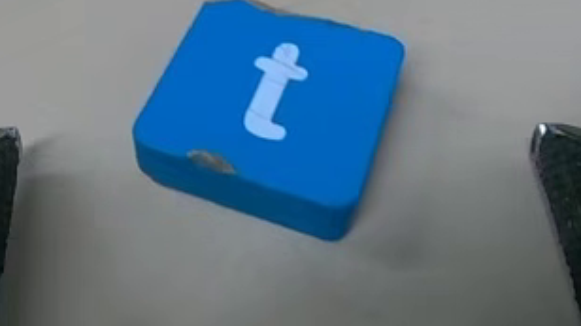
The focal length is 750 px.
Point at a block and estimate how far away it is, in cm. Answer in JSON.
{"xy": [263, 119], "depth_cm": 9.8}
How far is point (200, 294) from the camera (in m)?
0.10
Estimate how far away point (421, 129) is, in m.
0.11
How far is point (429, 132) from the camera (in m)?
0.11
